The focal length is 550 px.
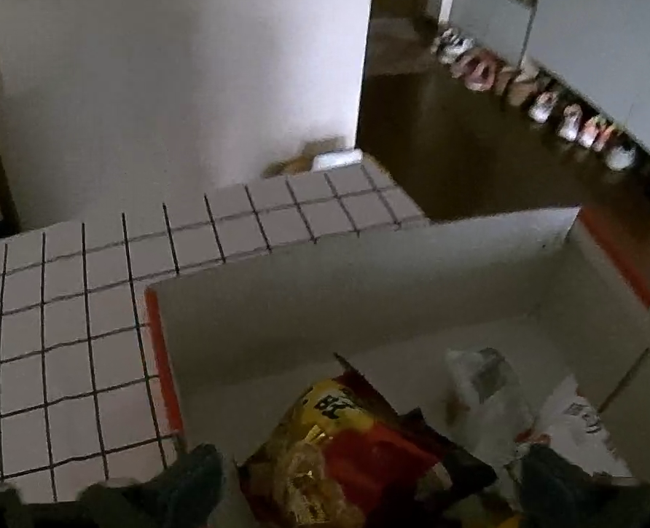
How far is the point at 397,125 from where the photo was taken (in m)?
2.07

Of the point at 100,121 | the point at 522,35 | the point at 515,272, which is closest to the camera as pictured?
the point at 515,272

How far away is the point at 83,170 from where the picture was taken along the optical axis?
109.6 centimetres

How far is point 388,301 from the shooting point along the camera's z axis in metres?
0.34

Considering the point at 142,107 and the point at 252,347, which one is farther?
the point at 142,107

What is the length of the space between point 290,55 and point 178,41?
0.801 ft

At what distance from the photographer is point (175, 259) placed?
0.43 meters

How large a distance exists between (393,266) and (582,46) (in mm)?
2071

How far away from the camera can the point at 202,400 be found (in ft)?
1.11

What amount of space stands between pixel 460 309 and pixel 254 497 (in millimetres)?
195

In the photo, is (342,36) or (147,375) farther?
(342,36)

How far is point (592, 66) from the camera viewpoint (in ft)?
6.25

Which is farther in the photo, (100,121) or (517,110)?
(517,110)

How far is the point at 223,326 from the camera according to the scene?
0.31 meters

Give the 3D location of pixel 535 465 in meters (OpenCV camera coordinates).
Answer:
(0.051, 0.048, 0.118)

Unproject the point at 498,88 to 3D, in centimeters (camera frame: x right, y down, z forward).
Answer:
(76.8, -81.2, 230.6)

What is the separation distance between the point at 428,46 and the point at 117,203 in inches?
77.74

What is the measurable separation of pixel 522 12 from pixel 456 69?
42.4 centimetres

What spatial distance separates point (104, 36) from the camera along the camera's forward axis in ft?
3.02

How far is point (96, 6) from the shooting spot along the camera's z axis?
2.853ft

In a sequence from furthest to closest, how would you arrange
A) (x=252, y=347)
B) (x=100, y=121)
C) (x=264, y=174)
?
(x=264, y=174) → (x=100, y=121) → (x=252, y=347)

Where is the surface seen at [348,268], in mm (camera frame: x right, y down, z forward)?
(13, 2, 314)

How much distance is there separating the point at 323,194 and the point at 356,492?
30.6cm
